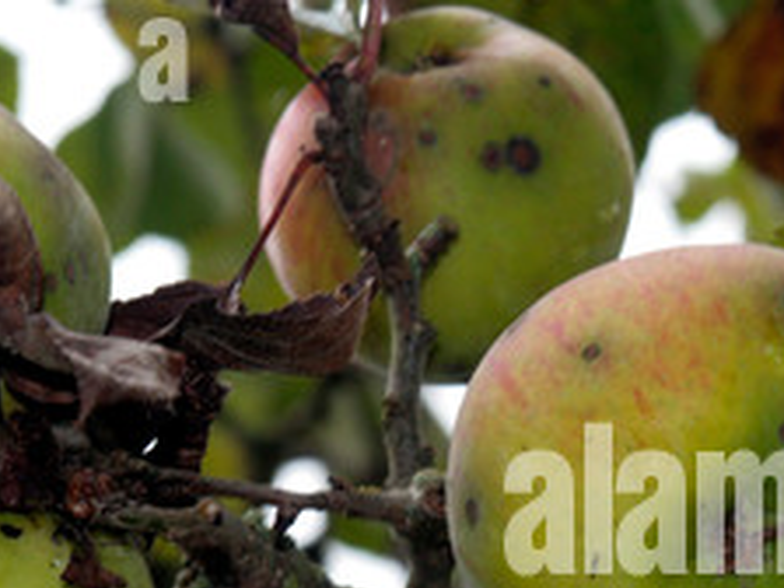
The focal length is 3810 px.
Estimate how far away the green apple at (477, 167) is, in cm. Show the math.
Edge pixels: (289, 299), (583, 63)
Real size ~ 5.9 cm
Apparent size = sqrt((583 - 289)**2 + (299 - 63)**2) = 377 px
Depth = focal length * real size / apparent size = 3810 * 5.9 / 377 = 59.6 cm
